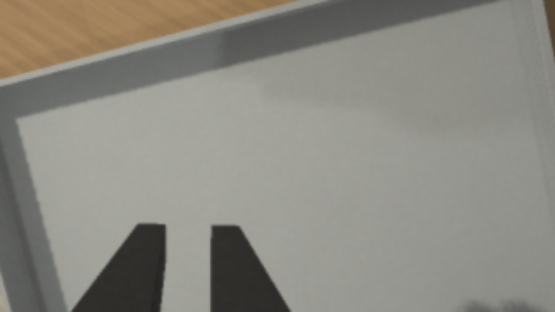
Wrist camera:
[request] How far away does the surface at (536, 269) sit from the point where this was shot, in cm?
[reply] 22.1 cm.
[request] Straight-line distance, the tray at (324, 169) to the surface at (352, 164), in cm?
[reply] 1.1 cm.
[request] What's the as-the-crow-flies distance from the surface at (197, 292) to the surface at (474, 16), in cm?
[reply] 16.5 cm.
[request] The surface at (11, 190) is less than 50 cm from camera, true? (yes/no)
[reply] Yes.
